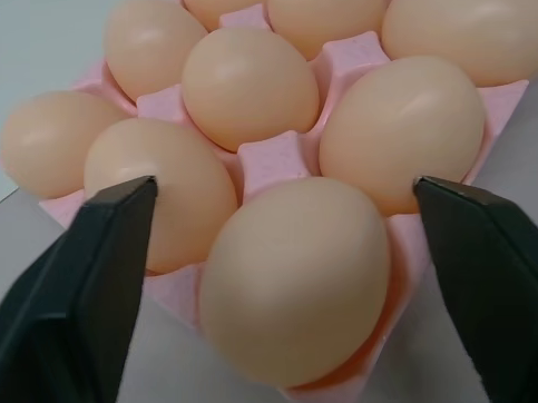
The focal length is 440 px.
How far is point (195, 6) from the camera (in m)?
0.173
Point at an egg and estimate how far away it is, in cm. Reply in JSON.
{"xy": [294, 287], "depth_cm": 8.3}
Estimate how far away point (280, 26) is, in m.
0.145
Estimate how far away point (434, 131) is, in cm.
10.4
